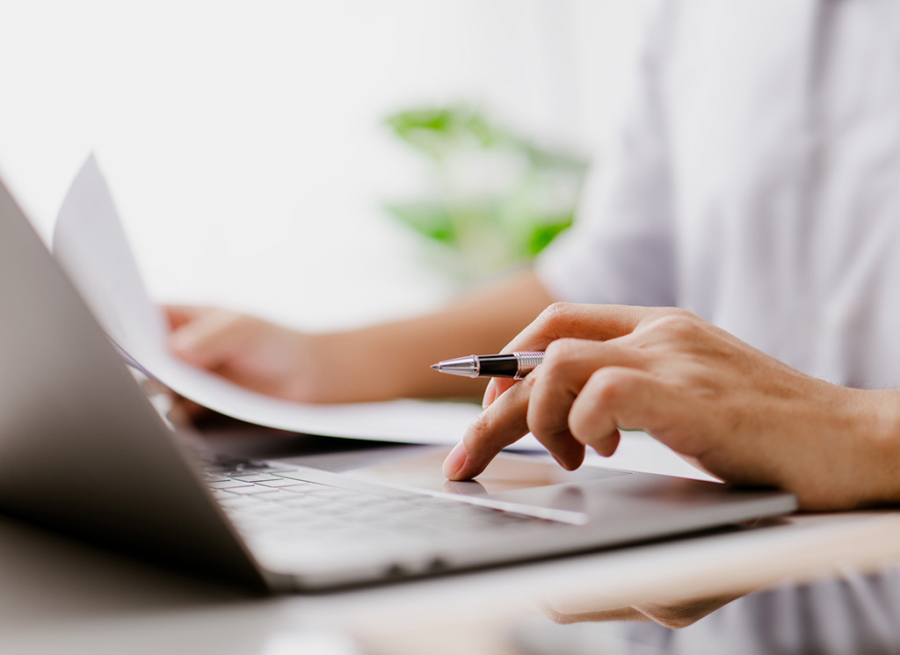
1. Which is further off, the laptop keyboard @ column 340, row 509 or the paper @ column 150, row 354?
The paper is the more distant one.
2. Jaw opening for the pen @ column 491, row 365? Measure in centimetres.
1.0 cm wide.
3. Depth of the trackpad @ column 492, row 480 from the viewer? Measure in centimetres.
Its depth is about 45.2 cm.
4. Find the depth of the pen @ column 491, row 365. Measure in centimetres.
45.5 cm from the camera.
